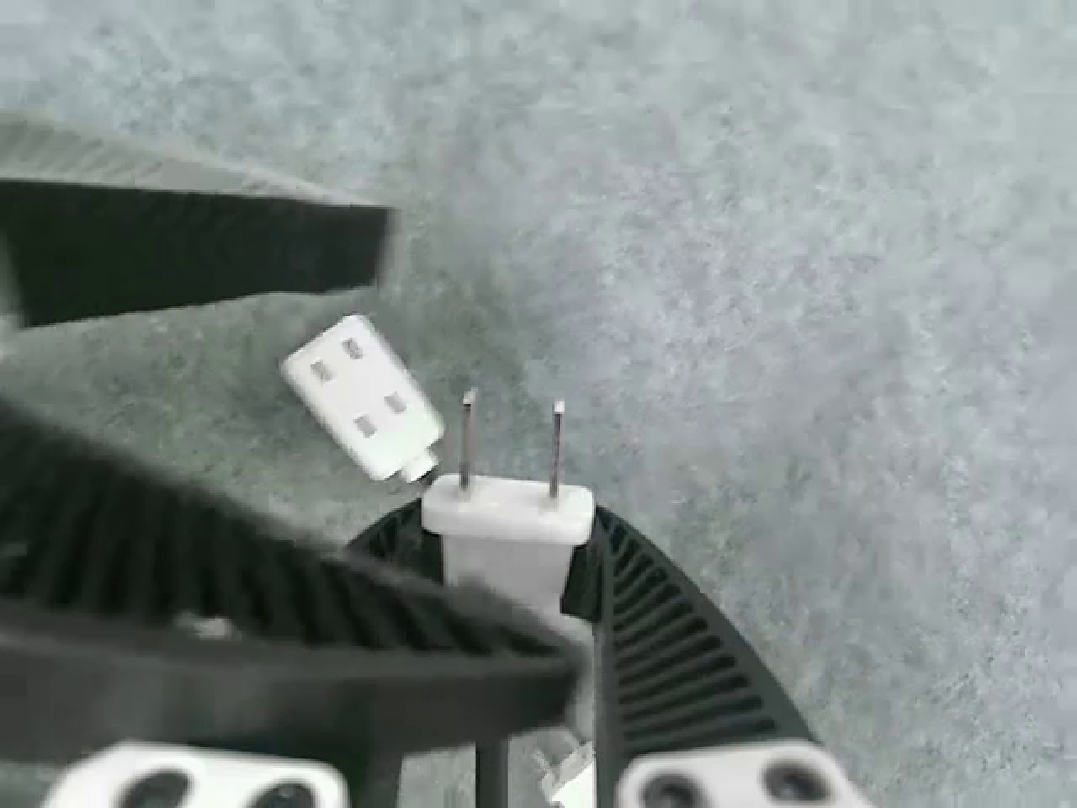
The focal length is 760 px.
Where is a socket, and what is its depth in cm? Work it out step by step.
Location: (362, 403)
Edges: (316, 336), (423, 474)
Size in pixels = √((423 - 316)² + (474 - 336)²) = 175 px
True size ≈ 6.0 cm
Depth = focal length × true size / size in pixels = 760 × 6.0 / 175 = 26.1 cm
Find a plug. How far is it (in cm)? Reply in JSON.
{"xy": [507, 510], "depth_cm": 12.8}
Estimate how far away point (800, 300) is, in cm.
30.2
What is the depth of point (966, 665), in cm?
32.2
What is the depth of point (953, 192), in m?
0.32
